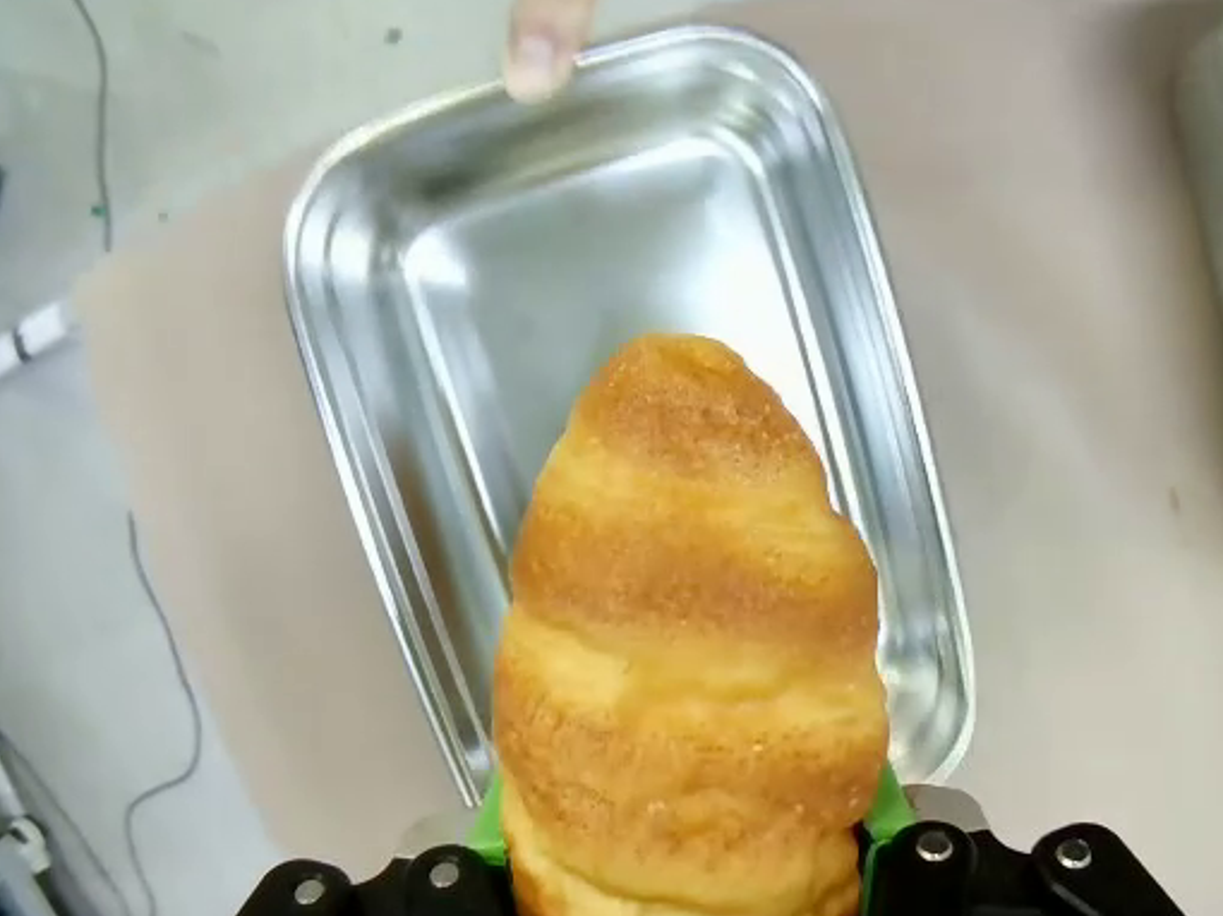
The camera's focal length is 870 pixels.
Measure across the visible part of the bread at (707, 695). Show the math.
True size ≈ 4.9 cm
Opposite edges: (495, 695), (886, 695)
Size in the image = 886 - 495 = 391 px
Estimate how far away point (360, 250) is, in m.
0.205
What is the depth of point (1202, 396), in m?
0.225
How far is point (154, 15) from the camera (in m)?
1.047
